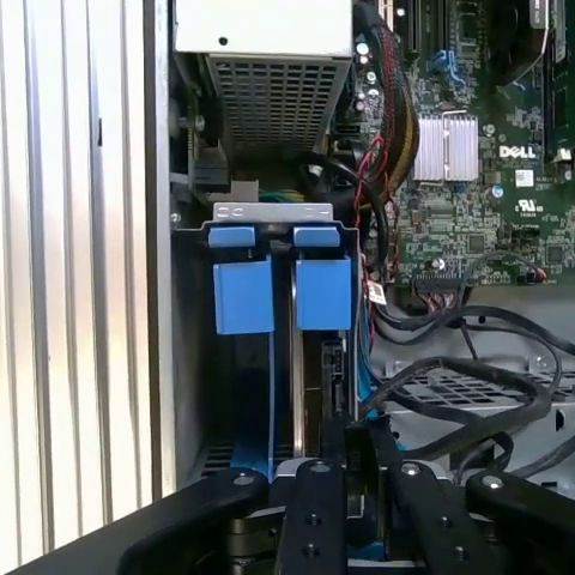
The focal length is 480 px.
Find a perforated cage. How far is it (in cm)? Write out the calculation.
Position in the image: (280, 101)
Edges: (223, 105), (334, 108)
Apparent size = sqrt((334 - 223)^2 + (108 - 105)^2) = 111 px
Physical size: about 5.0 cm
Depth = focal length * physical size / apparent size = 480 * 5.0 / 111 = 21.6 cm
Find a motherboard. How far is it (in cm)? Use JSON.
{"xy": [551, 167], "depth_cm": 33.1}
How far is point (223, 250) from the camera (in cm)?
17.7
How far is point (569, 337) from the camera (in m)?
0.348
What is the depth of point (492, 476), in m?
0.102
